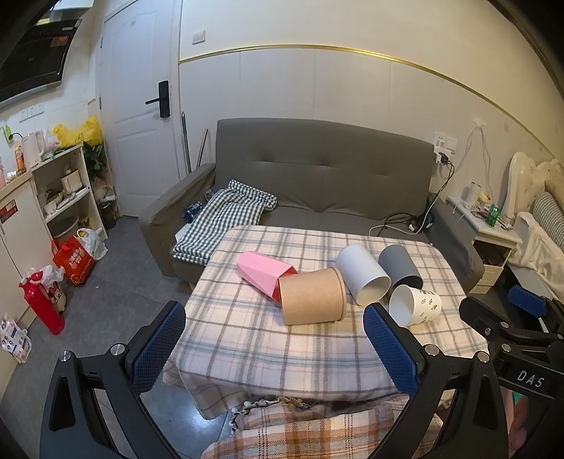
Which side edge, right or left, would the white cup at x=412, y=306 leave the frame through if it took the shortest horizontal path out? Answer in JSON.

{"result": "right"}

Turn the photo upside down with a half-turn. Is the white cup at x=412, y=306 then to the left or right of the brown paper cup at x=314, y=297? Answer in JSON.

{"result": "left"}

